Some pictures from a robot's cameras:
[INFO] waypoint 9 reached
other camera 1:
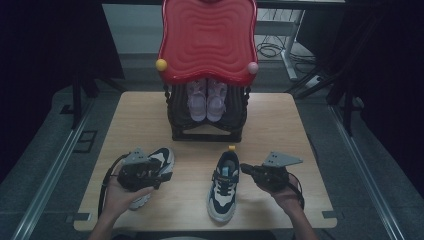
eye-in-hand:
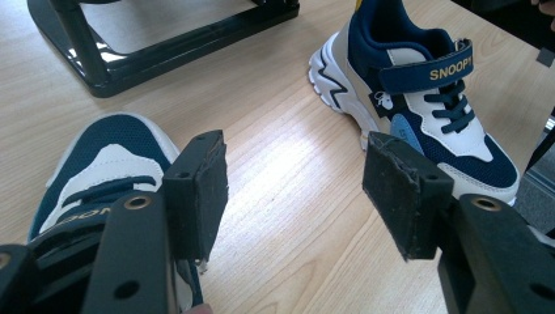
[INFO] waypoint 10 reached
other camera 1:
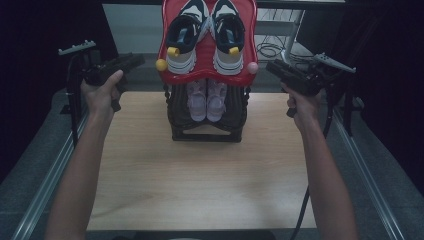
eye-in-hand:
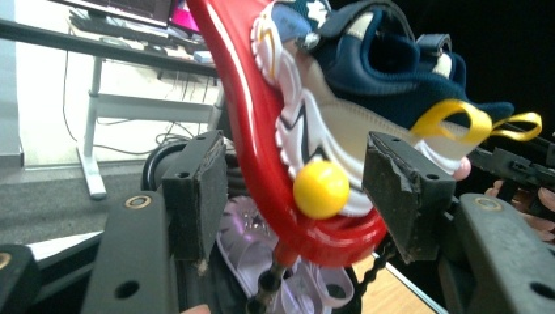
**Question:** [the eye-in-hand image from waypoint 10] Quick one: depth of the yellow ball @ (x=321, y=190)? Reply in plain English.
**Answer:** Close to 5.9 in.

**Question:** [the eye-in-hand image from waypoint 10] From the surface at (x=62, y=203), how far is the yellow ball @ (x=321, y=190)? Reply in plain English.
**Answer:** Roughly 59.3 in.

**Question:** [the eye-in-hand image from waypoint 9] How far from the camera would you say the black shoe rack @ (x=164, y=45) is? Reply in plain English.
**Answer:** Somewhere near 11.1 in.

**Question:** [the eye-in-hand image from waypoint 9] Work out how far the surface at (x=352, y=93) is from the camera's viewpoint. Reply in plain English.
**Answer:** Close to 10.3 in.

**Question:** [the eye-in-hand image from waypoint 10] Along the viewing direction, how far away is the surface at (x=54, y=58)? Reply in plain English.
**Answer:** Approximately 57.4 in.

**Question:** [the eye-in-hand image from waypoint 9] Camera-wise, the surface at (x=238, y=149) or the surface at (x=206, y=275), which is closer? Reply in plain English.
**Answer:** The surface at (x=206, y=275) is in front.

